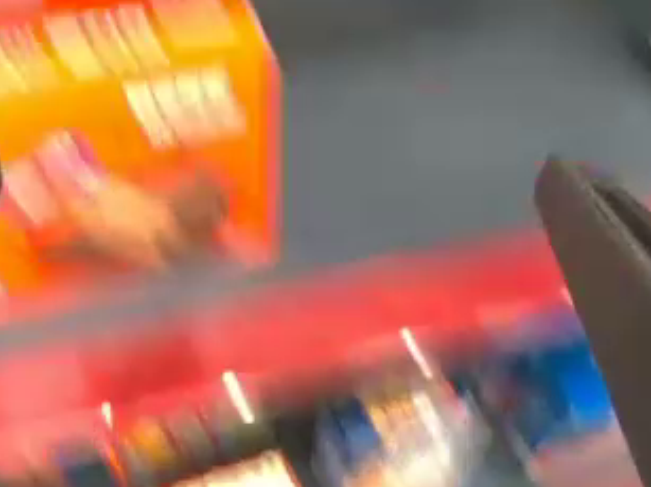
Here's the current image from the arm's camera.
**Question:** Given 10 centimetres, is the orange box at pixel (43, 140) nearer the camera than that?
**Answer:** no

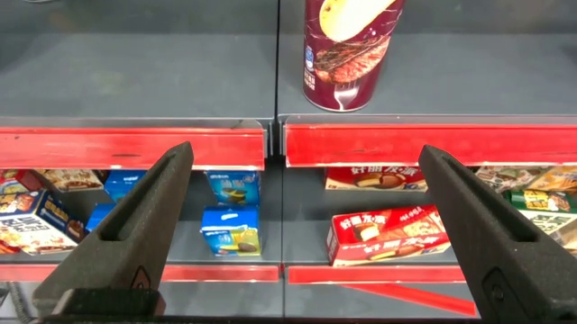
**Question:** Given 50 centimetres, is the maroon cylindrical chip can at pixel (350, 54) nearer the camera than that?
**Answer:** yes

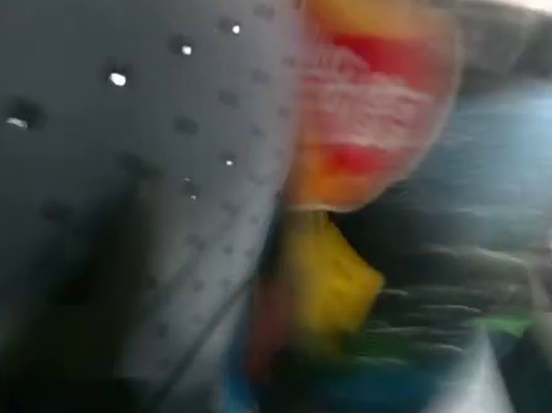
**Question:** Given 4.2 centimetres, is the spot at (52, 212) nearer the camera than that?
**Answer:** no

